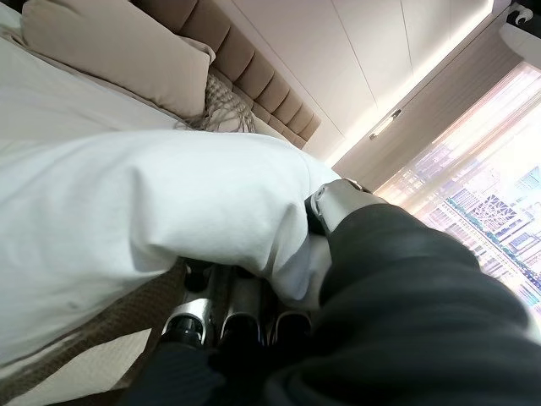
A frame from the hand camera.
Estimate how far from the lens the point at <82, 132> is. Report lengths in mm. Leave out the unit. 545
